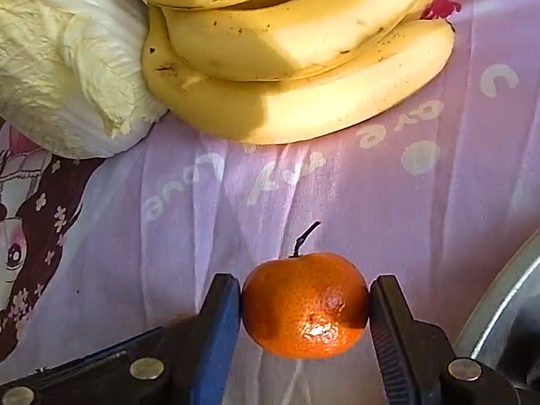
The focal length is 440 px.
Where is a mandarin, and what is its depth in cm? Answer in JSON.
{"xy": [306, 306], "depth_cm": 10.6}
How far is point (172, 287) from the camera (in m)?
0.221
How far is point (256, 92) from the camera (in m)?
0.223
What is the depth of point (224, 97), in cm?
22.6
